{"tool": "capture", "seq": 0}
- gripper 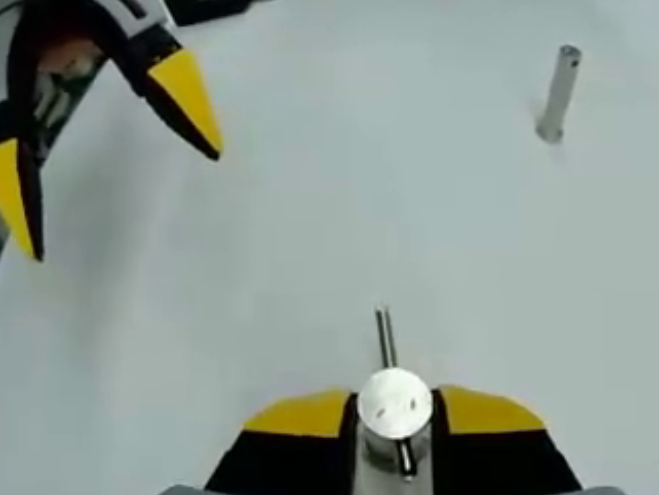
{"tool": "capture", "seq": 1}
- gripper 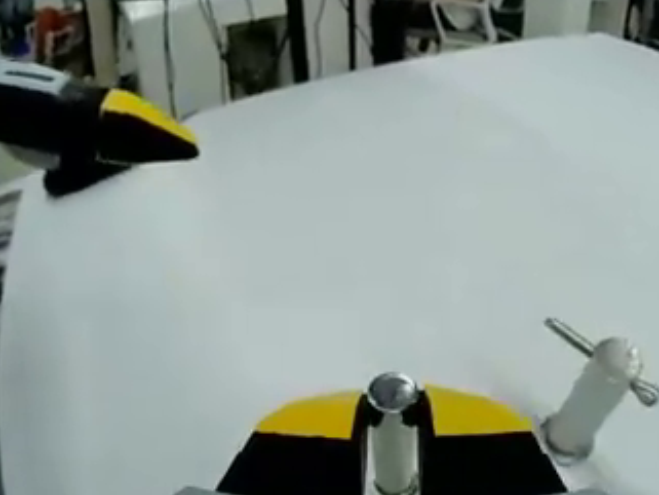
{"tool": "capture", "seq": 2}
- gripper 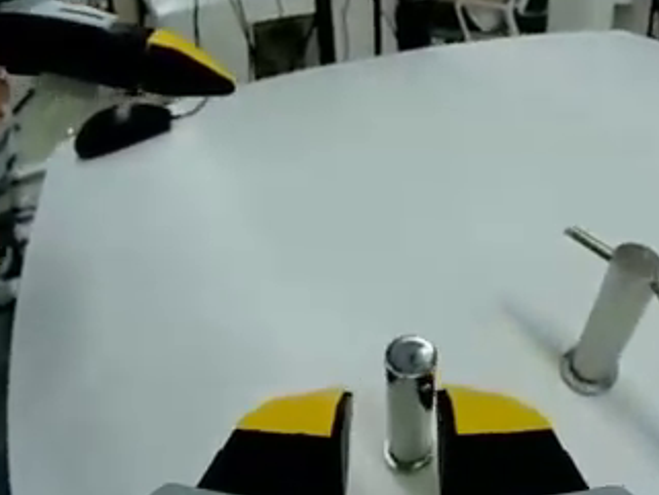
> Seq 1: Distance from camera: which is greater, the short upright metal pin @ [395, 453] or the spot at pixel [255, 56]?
Comparing how far the short upright metal pin @ [395, 453] and the spot at pixel [255, 56] are from the camera, the farther is the spot at pixel [255, 56].
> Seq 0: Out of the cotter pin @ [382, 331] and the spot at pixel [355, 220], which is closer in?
Of the cotter pin @ [382, 331] and the spot at pixel [355, 220], the camera is closer to the cotter pin @ [382, 331].
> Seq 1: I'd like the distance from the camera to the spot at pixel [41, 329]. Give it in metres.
The z-distance from the camera to the spot at pixel [41, 329] is 0.234 m.
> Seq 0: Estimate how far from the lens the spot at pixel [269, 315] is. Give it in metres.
The spot at pixel [269, 315] lies at roughly 0.197 m from the camera.
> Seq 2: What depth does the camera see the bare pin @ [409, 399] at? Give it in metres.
As far as I can tell, the bare pin @ [409, 399] is 0.108 m from the camera.
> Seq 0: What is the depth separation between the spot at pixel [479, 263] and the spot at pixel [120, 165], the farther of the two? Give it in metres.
How much farther the spot at pixel [120, 165] is than the spot at pixel [479, 263] from the camera: 0.074 m.
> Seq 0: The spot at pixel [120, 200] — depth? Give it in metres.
The picture puts the spot at pixel [120, 200] at a depth of 0.252 m.
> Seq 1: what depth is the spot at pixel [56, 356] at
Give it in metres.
The estimated depth of the spot at pixel [56, 356] from the camera is 0.218 m.
